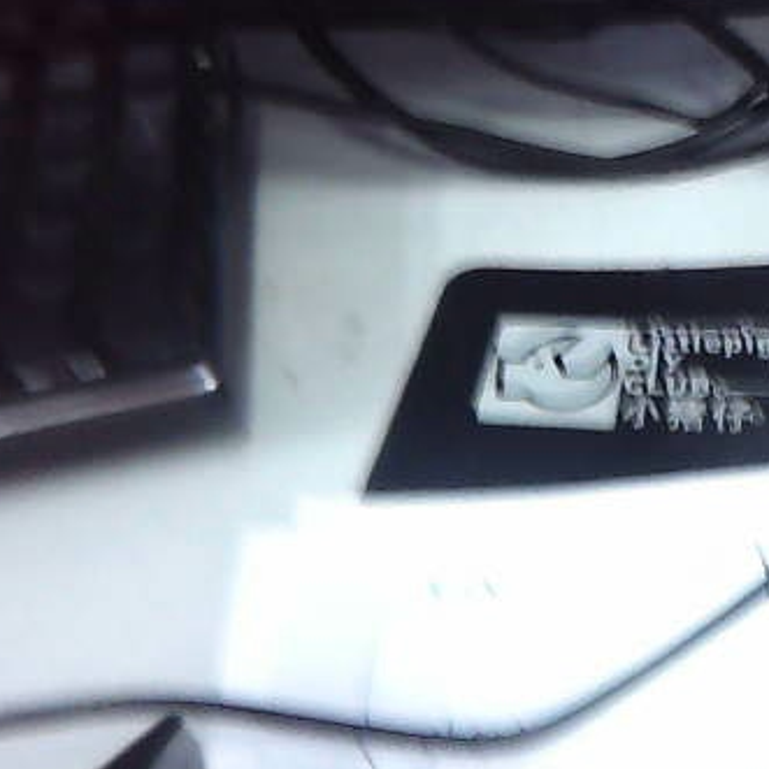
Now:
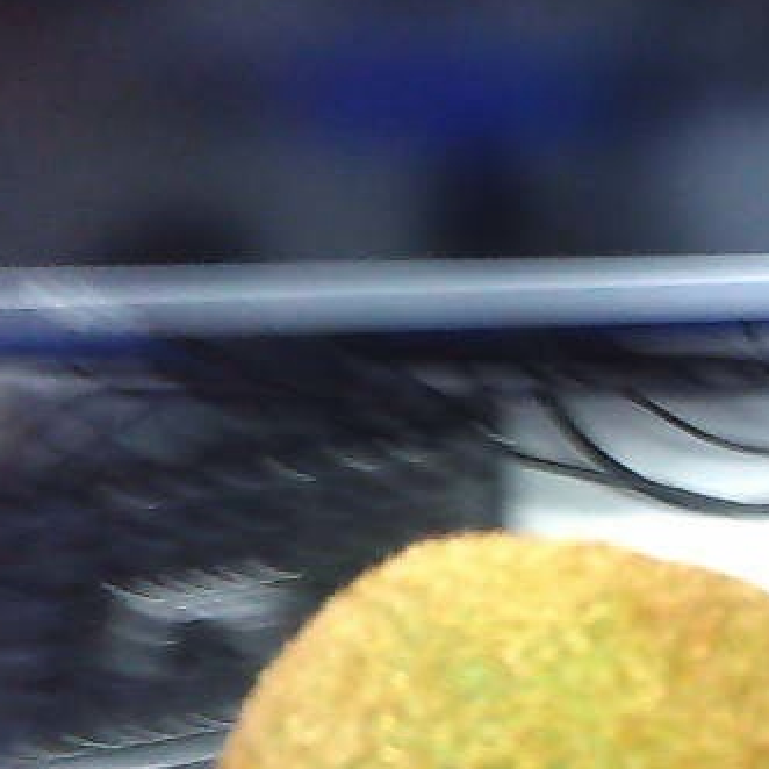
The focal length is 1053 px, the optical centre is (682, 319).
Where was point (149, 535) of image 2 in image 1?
out of view
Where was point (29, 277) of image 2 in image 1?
out of view
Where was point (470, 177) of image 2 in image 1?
out of view
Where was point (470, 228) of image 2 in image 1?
out of view
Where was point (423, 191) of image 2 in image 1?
out of view
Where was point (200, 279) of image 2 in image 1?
out of view
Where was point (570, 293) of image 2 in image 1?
out of view
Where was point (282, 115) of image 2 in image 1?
out of view
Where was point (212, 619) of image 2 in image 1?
out of view
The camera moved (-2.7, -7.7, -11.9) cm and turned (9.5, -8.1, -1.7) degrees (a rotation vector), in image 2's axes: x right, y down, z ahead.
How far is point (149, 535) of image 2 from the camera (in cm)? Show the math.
Same point in image 1: out of view, so can't triangulate
Estimated depth ≈ 40.1 cm
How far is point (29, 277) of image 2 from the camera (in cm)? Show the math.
Same point in image 1: out of view, so can't triangulate
Estimated depth ≈ 32.6 cm
